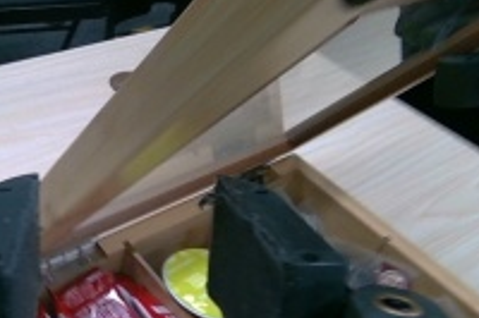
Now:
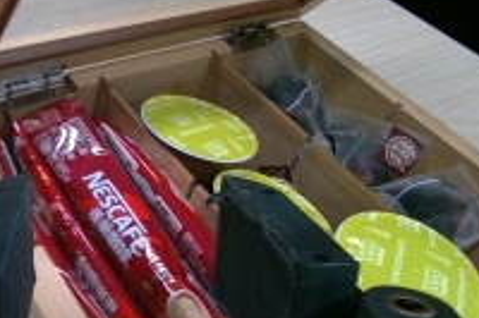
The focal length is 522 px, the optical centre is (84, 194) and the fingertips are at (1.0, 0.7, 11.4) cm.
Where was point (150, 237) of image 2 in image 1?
out of view
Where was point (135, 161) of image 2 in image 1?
out of view
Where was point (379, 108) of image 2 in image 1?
[370, 240]
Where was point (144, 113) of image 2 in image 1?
[166, 276]
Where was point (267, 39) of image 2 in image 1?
[265, 177]
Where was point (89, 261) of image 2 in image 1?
out of view
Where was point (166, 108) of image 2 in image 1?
[184, 268]
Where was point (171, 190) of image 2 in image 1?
out of view
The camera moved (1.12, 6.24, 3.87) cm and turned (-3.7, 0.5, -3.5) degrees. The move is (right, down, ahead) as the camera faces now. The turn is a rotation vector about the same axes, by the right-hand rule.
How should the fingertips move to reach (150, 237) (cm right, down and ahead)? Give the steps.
Same point in image 1: out of view, so can't triangulate
Depth by eye ~ 17.4 cm
Right of the camera = (x - centre x) * depth / focal length = (150 - 84) * 17.4 / 522 = 2.2 cm
Down from the camera = (y - centre y) * depth / focal length = (237 - 194) * 17.4 / 522 = 1.4 cm
From the fingertips = (right, down, depth) - fingertips = (2.2, 1.4, 17.4) - (1.0, 0.7, 11.4) = (1.2, 0.7, 6.0) cm
Between the fingers? no
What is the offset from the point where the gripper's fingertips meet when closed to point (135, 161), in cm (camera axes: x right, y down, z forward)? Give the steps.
Same point in image 1: out of view, so can't triangulate
Depth by eye ~ 20.1 cm
Right of the camera = (x - centre x) * depth / focal length = (135 - 84) * 20.1 / 522 = 2.0 cm
Down from the camera = (y - centre y) * depth / focal length = (161 - 194) * 20.1 / 522 = -1.3 cm
From the fingertips = (right, down, depth) - fingertips = (2.0, -1.3, 20.1) - (1.0, 0.7, 11.4) = (1.0, -2.0, 8.7) cm
Between the fingers? no
